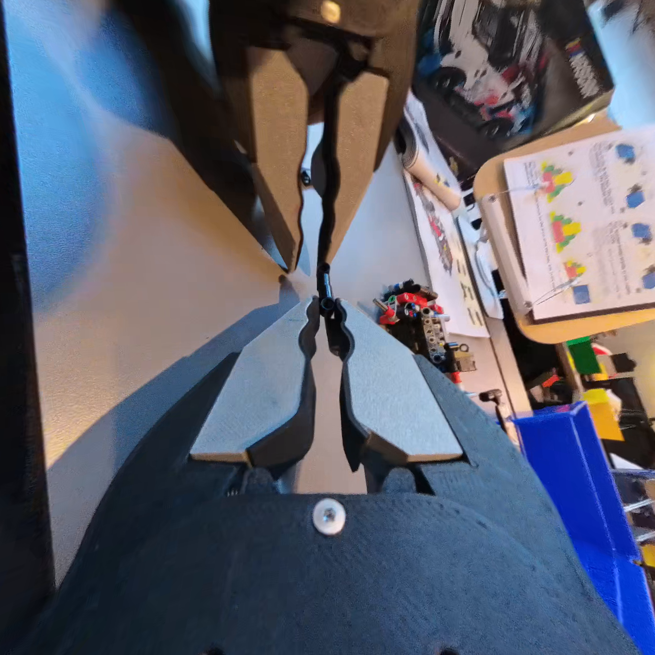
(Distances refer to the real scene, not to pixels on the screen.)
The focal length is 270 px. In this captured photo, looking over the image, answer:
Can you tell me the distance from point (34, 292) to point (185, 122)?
4.74 inches

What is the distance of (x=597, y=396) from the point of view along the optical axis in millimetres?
1526

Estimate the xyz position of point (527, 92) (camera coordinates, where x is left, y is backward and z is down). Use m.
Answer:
(-0.356, -0.490, -0.420)

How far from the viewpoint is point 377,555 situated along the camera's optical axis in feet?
0.15

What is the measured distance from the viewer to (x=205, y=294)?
5.33 inches

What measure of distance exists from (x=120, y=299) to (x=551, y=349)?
217.9 centimetres

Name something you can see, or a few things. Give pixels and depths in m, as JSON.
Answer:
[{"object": "printed sheet", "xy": [584, 219], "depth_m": 0.447}, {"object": "instruction booklet", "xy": [443, 241], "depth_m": 0.433}, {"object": "dark set box", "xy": [496, 71], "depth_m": 0.511}]

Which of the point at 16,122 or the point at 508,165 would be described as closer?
the point at 16,122

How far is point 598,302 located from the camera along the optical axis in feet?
1.45

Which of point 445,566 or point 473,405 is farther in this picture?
point 473,405

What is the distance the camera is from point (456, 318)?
0.39 metres

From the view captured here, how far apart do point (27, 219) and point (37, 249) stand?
0.01 m

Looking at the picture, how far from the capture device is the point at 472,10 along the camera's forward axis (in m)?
0.51

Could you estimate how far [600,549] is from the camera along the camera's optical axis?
1.280 ft

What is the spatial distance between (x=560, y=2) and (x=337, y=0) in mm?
640

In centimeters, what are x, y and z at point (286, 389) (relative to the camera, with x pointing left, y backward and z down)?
(1.2, -8.1, 1.8)

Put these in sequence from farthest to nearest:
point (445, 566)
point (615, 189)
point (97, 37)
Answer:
point (615, 189)
point (97, 37)
point (445, 566)

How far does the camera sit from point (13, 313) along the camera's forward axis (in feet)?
0.29
